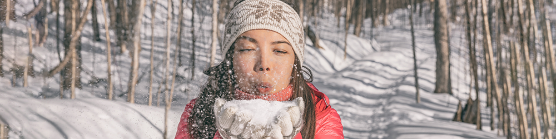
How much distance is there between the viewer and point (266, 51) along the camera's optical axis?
0.90 meters

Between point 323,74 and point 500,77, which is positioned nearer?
point 500,77

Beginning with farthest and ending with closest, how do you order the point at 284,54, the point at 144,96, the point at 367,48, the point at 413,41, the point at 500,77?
the point at 367,48 → the point at 413,41 → the point at 144,96 → the point at 500,77 → the point at 284,54

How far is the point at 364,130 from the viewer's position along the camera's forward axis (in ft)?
14.0

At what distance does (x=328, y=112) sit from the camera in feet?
3.59

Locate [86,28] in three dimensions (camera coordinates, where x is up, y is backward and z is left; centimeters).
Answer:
(108, -802, 500)

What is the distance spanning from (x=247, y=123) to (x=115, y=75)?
4403 millimetres

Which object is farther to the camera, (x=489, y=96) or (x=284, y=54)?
(x=489, y=96)

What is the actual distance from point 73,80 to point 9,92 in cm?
91

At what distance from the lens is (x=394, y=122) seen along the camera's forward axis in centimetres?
454

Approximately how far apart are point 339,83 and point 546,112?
5.32 meters

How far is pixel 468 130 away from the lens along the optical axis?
3.77 metres

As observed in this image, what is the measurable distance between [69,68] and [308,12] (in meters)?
7.94

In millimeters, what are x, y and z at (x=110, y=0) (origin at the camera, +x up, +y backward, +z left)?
(1719, -7684, 4197)

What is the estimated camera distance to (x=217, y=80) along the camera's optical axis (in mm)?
1057

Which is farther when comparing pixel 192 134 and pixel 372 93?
pixel 372 93

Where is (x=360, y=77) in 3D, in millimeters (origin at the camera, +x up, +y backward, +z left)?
(-201, -8234, -2215)

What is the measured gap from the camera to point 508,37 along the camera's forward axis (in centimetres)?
239

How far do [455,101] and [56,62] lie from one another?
6.83 metres

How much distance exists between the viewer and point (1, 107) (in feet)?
5.20

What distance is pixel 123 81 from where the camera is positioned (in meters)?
4.31

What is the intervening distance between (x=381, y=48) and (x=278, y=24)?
14.1m

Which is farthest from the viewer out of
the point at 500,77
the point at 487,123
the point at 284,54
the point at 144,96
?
the point at 487,123
